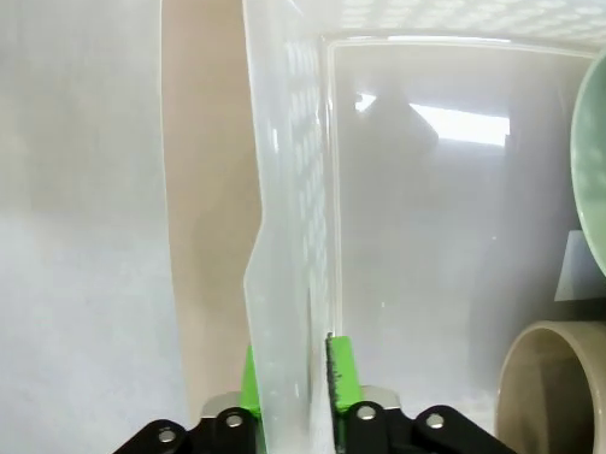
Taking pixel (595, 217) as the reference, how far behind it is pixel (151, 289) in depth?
Approx. 110.9 cm
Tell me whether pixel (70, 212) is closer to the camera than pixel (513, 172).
No
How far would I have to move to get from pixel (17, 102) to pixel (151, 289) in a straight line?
Approx. 71.9 cm
